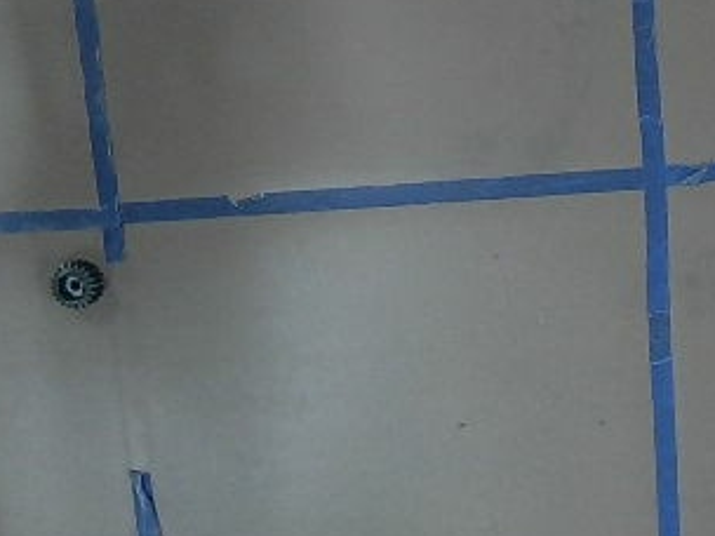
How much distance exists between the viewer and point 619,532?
507 millimetres

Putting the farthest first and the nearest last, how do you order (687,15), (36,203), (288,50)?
(36,203) > (288,50) > (687,15)

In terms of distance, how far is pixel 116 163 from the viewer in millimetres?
512

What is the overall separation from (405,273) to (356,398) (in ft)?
0.210

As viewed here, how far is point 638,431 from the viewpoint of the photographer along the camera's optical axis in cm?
49.6

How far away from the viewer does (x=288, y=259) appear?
1.665 feet

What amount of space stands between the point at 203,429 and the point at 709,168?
0.263 metres

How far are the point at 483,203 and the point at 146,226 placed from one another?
15.4 cm

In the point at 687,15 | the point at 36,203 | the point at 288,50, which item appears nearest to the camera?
the point at 687,15

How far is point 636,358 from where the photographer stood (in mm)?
490

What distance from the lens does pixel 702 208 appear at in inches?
18.61

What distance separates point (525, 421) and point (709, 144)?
15.2 centimetres

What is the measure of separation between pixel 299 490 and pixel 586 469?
0.136m

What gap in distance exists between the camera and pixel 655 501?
501 millimetres

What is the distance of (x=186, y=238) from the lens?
1.685 ft

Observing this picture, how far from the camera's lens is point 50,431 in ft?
1.778

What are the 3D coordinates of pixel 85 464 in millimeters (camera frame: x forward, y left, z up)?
(542, 127, -93)

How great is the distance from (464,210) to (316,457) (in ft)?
0.450

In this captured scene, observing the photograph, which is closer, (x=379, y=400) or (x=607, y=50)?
(x=607, y=50)

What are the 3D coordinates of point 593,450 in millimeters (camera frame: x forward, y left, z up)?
(501, -110, -85)

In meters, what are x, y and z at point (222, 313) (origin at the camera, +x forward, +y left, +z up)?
(0.517, 0.061, -0.021)

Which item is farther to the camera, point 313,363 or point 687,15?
point 313,363
